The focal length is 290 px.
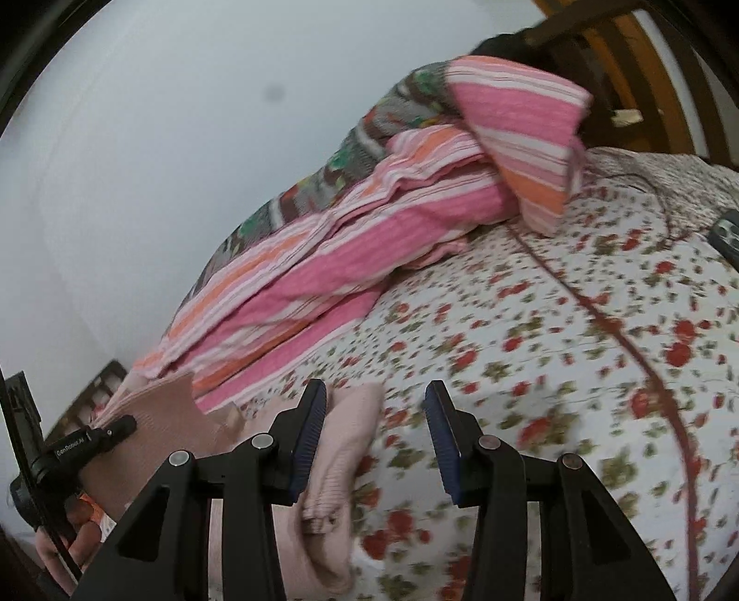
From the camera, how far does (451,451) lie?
0.07 meters

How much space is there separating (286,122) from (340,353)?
63.3 centimetres

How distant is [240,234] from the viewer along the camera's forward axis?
64.2cm

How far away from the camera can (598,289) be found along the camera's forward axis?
19.2cm

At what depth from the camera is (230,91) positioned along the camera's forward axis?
61.6 cm

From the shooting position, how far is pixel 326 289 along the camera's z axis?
47.5cm

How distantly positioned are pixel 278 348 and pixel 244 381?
10.5cm

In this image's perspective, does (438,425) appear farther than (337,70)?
No

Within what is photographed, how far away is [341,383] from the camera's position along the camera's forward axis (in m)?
0.34

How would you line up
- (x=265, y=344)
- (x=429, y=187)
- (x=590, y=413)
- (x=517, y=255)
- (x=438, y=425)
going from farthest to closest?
(x=265, y=344)
(x=429, y=187)
(x=517, y=255)
(x=590, y=413)
(x=438, y=425)

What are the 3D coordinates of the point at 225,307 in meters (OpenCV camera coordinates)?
(-0.285, 0.012, 0.520)

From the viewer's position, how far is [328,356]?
1.426ft

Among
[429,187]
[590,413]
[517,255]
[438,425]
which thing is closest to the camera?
[438,425]

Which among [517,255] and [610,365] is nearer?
[610,365]

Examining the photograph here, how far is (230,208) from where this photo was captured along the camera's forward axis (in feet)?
2.45

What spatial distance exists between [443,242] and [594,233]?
0.25 m

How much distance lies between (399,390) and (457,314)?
113 millimetres

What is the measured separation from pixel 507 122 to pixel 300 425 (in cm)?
38.9

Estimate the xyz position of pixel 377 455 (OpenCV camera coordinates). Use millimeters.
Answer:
(6, 117, 196)

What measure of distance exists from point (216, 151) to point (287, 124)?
0.24m

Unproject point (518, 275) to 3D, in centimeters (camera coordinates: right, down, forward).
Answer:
(17.0, -3.0, 29.7)

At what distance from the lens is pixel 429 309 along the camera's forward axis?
0.36m

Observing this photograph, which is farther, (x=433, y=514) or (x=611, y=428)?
(x=433, y=514)
